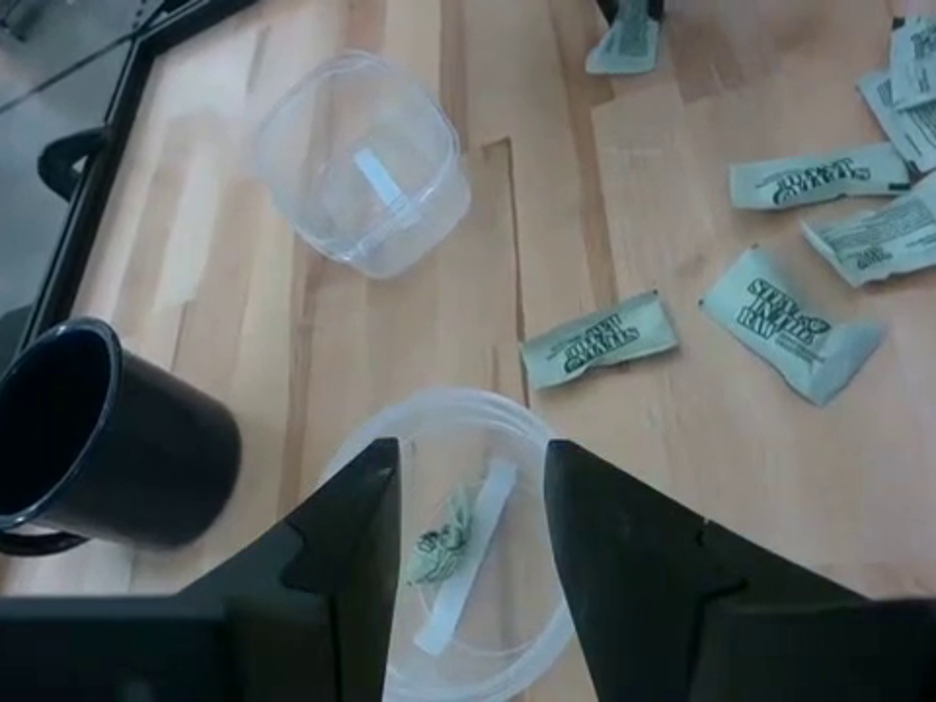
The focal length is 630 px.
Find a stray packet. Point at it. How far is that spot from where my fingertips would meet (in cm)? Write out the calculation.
Where the fingertips would meet: at (475, 466), depth ≈ 11.0 cm
Stray packet: at (816, 350), depth ≈ 22.3 cm
Forward = object depth - fingertip depth = 22.3 - 11.0 = 11.3 cm
Right of the fingertips ≈ 13.2 cm
Down from the fingertips ≈ -2.1 cm
Straight-line distance = sqrt(forward^2 + right^2 + down^2) = sqrt(11.3^2 + 13.2^2 + (-2.1)^2) = 17.5 cm
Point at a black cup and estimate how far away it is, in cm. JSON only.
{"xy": [102, 451], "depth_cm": 26.2}
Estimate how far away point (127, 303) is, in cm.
45.3
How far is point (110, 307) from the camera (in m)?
0.462
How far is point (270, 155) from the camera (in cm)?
44.1
